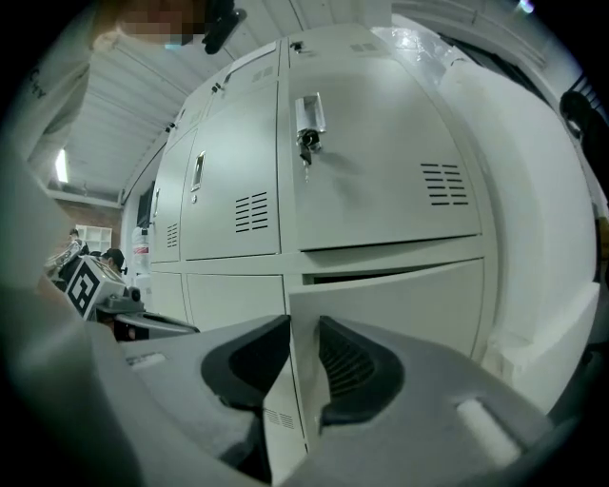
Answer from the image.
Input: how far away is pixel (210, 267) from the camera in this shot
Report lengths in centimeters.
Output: Roughly 25.9 centimeters
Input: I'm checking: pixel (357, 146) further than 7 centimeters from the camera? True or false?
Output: True
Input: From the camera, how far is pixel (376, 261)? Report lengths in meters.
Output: Roughly 0.170 meters
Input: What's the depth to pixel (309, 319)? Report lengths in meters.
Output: Roughly 0.103 meters
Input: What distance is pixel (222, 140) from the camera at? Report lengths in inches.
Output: Roughly 10.8 inches
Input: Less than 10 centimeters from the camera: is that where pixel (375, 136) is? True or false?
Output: False
